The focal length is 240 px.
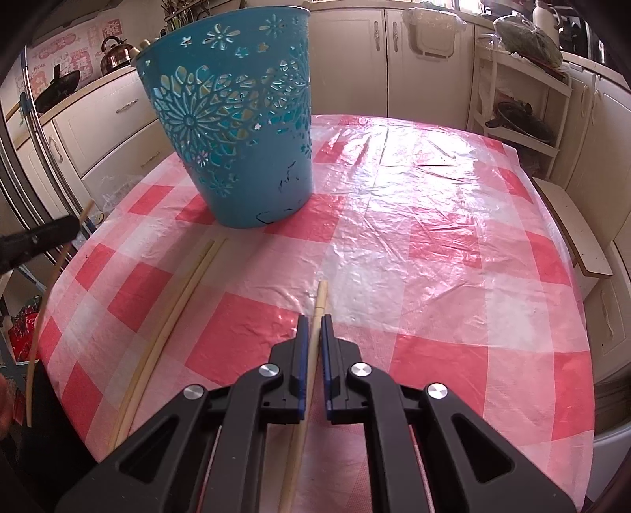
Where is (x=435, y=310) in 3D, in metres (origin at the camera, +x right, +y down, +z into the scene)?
(0.069, 0.027, 0.126)

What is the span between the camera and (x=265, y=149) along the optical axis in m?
0.142

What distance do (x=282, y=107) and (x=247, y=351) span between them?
147 mm

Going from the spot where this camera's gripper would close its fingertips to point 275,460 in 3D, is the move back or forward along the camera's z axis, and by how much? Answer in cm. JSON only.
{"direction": "back", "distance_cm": 4.4}

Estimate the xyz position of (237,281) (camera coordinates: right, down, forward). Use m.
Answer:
(-0.053, 0.012, 0.158)

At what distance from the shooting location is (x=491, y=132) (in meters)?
0.585

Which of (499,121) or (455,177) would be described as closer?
(455,177)

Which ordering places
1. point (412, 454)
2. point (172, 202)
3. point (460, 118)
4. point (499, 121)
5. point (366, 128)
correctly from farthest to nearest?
point (460, 118) → point (499, 121) → point (366, 128) → point (172, 202) → point (412, 454)

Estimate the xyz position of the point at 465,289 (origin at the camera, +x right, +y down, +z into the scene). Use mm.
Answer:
(94, 16, 131)

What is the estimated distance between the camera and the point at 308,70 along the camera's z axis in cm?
13.1

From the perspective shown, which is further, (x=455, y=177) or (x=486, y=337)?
(x=455, y=177)

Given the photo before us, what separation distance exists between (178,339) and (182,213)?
0.468 ft

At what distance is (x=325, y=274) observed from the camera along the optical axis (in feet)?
0.506

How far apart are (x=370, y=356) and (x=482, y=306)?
3.05 inches

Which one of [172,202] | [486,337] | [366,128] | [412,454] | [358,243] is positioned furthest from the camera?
[366,128]

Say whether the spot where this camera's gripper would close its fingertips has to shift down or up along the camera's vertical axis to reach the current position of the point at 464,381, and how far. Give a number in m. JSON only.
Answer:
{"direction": "down", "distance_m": 0.023}

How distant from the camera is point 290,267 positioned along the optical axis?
16.1 centimetres

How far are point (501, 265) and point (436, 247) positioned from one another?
0.174 ft

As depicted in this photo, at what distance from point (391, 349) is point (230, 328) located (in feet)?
0.304

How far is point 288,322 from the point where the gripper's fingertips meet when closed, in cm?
1.8

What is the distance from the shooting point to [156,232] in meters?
0.207

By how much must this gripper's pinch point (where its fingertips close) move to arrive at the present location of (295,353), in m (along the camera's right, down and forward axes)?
(-0.009, -0.002, -0.039)

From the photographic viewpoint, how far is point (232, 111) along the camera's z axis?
113 millimetres

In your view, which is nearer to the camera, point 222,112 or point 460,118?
point 222,112

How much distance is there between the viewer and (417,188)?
0.202m

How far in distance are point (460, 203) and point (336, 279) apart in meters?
0.135

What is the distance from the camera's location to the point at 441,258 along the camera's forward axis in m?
0.149
